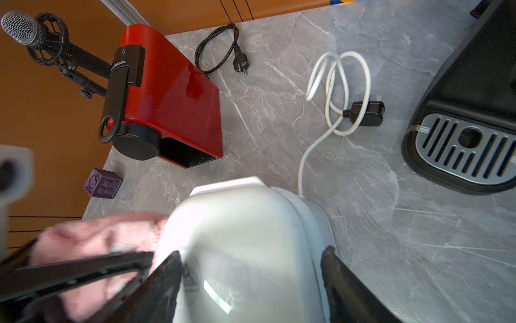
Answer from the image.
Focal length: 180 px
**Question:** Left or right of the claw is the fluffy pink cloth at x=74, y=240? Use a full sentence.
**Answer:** Relative to the end effector, the fluffy pink cloth at x=74, y=240 falls on the left.

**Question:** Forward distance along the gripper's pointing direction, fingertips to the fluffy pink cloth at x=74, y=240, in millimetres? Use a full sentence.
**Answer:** The forward offset of the fluffy pink cloth at x=74, y=240 from the gripper's fingertips along the tool axis is 24 mm.

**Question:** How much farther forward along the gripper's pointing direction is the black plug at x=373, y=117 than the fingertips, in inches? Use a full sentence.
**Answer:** The forward distance from the fingertips along the gripper's axis to the black plug at x=373, y=117 is 8.5 in.

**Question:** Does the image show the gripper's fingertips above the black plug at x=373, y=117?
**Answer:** No.

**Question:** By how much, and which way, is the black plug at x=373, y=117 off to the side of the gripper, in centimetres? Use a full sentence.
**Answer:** The side-to-side move that centers the gripper on the black plug at x=373, y=117 is 18.7 cm right.

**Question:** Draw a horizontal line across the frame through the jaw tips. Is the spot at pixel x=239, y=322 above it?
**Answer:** No.

